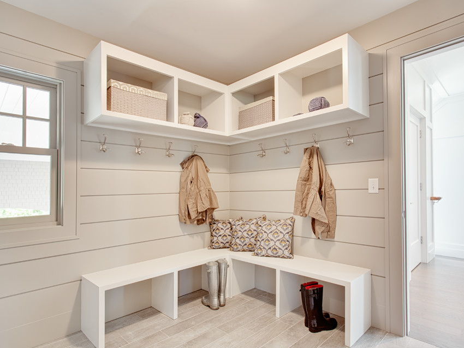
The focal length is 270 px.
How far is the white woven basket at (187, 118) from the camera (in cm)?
248.0
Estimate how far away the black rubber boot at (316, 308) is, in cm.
208.4
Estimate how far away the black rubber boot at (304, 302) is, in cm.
214.6
